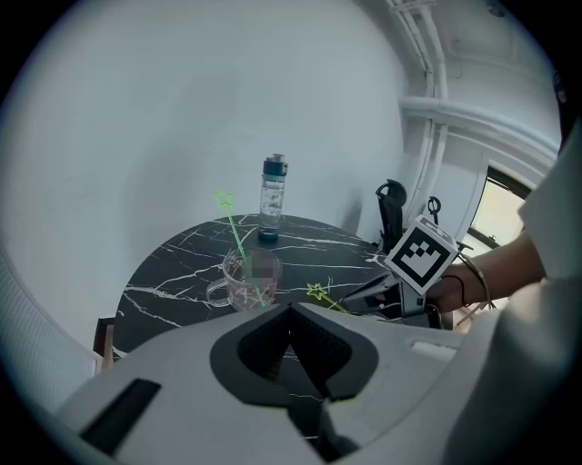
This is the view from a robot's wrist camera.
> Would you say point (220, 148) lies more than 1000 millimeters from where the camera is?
no
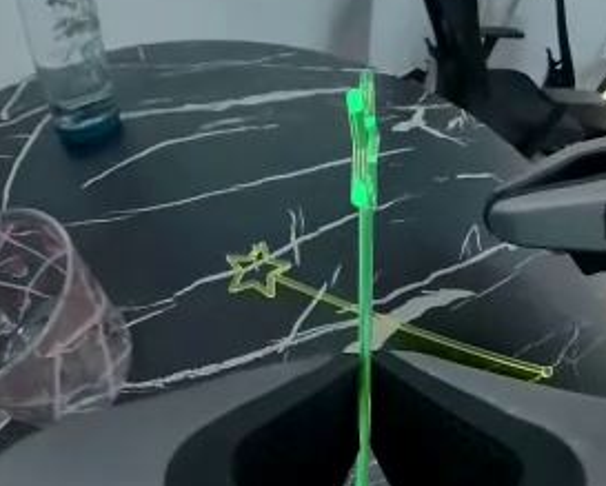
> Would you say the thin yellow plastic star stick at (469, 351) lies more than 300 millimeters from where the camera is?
no
